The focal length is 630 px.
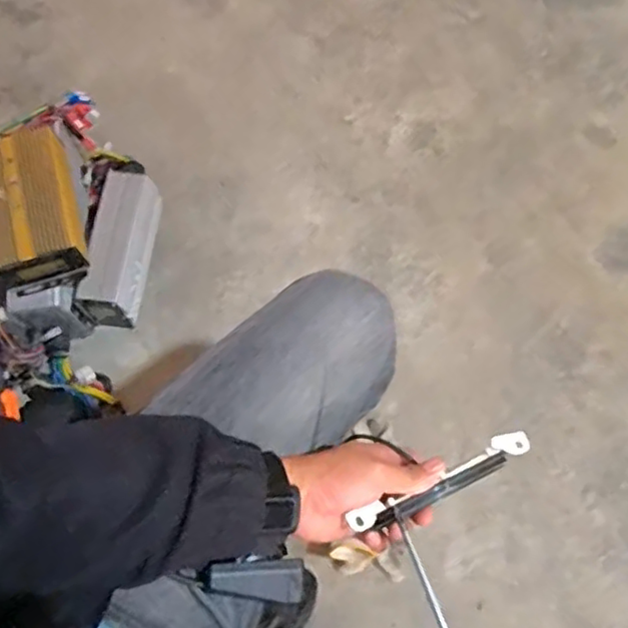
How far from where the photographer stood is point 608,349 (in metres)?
0.978

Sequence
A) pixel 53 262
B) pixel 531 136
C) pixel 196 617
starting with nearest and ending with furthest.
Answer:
pixel 196 617, pixel 53 262, pixel 531 136

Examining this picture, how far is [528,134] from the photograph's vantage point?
1.108 metres

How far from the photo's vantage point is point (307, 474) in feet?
1.519

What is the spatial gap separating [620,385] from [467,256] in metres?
0.295

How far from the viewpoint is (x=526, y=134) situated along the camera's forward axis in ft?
3.632

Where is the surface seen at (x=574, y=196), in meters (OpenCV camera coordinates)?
(0.428, -0.193, 1.063)

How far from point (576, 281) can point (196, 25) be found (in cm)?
80.9

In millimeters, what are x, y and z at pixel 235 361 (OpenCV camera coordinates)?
(-63, 38, 512)

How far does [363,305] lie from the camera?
0.551 m

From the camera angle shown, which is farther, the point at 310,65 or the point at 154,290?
the point at 310,65

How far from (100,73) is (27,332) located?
533 millimetres

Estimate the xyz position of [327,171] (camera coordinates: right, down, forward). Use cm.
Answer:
(2.2, -24.8, 110.7)

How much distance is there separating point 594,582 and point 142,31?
1178mm

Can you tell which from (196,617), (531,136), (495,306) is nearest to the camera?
(196,617)

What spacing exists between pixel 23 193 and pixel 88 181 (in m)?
0.196

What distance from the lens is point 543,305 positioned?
1.000 metres

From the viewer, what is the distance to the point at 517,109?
3.678 ft

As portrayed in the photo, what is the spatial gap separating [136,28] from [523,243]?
2.679 feet

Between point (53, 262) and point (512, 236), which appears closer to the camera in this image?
point (53, 262)

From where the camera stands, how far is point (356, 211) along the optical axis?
1.074 m

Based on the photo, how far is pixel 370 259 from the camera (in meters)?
1.044
